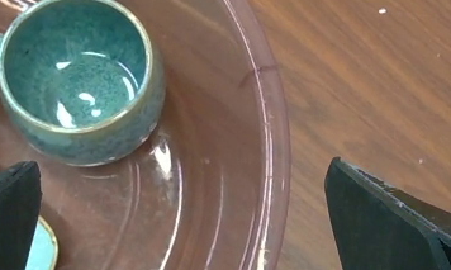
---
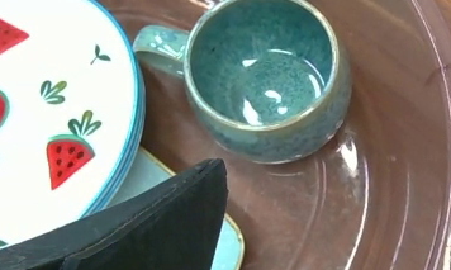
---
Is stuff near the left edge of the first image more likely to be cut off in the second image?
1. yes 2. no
2
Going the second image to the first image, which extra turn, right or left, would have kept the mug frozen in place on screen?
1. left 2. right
1
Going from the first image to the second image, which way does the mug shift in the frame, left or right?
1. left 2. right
2
